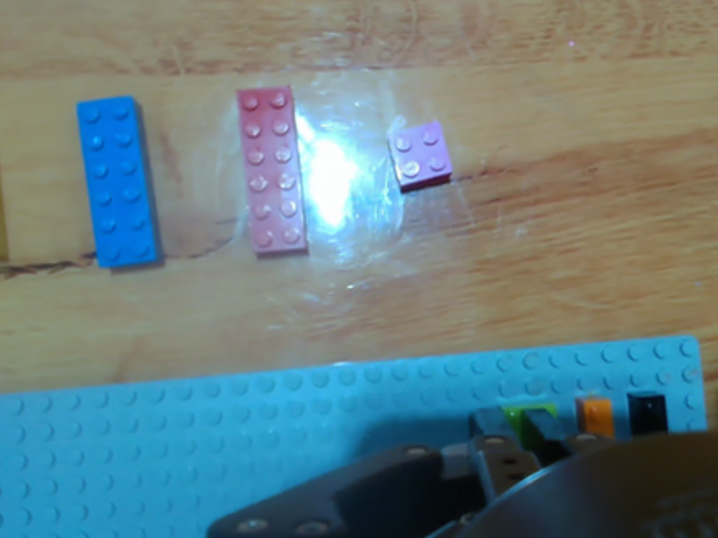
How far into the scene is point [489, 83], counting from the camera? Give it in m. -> Point [489, 83] lies at roughly 0.23 metres from the camera.
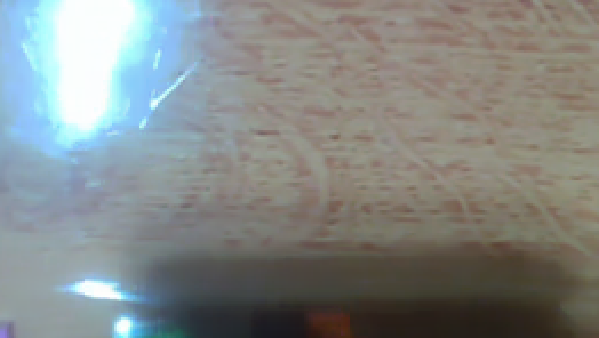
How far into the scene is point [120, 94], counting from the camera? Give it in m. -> Point [120, 94] lies at roughly 0.22 metres from the camera.
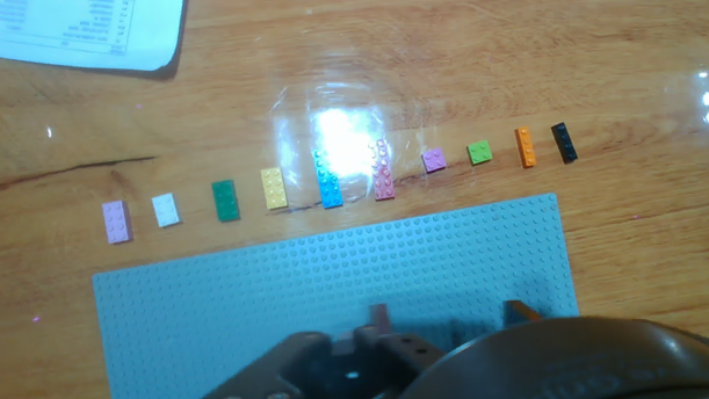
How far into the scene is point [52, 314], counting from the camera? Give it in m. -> Point [52, 314] lies at roughly 0.43 metres from the camera.
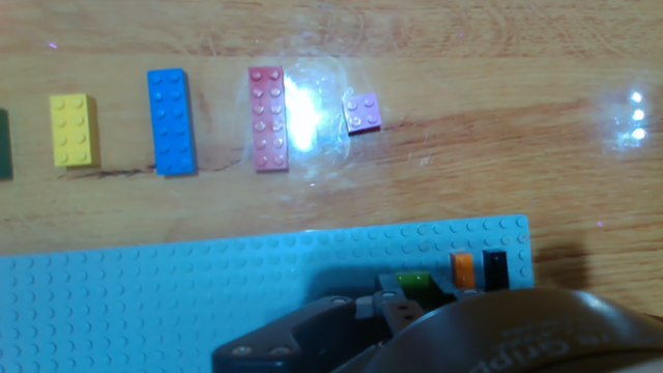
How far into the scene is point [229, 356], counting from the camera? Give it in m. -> Point [229, 356] lies at roughly 0.10 metres from the camera.
